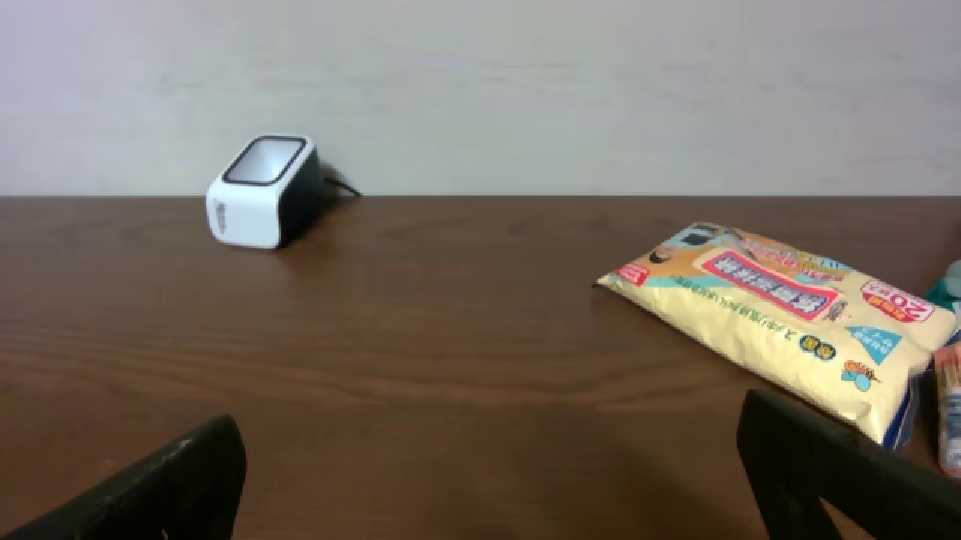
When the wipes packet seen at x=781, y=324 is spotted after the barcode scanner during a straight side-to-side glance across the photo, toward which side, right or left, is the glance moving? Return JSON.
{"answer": "right"}

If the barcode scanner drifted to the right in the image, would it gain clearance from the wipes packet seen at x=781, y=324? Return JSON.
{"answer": "no"}

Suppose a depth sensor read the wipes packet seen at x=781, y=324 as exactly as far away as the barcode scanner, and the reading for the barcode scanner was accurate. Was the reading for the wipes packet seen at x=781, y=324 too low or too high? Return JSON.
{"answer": "too high"}

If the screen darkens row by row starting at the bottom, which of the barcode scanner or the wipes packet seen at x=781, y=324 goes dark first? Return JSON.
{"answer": "the wipes packet"}

